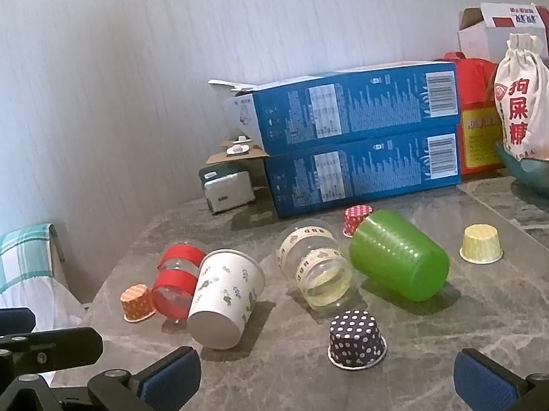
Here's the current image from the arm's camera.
Q1. From the camera's view, the purple dotted cup located at (357, 339) is on which side of the yellow cup located at (481, 245): right or left?
A1. left

Q2. If paint floods the photo upward from the bottom, does the purple dotted cup located at (357, 339) stay clear of it longer than the green cup located at (400, 256)?
A2. no

Q3. Looking through the back of a transparency of this image, is the yellow cup located at (481, 245) on the left or right of the purple dotted cup located at (357, 339)?
A3. left

